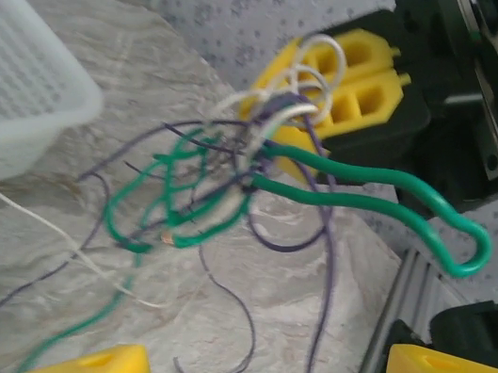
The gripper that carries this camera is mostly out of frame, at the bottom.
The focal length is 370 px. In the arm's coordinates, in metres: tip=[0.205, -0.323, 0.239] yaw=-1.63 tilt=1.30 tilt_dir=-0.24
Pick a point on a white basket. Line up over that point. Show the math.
White basket: pixel (24, 89)
Spot straight below the gripper: below the image
Gap right in the image ≈ -0.155 m
Gap up in the image ≈ 0.267 m
Image right, in the arm's axes = (cos(yaw), sin(yaw)) = (cos(-1.63), sin(-1.63)) = (-0.059, -0.998)
Image up, in the arm's axes = (-sin(yaw), cos(yaw)) = (0.998, -0.059)
Move = gap right × image right + gap up × image up = -0.155 × (-0.059, -0.998) + 0.267 × (0.998, -0.059) = (0.276, 0.139) m
New position = tip + move = (0.205, -0.323) + (0.276, 0.139) = (0.481, -0.184) m
Length of the move = √(0.276² + 0.139²) = 0.309 m
Lined up before the move (within 0.02 m)? 0.309 ≥ 0.02, so no
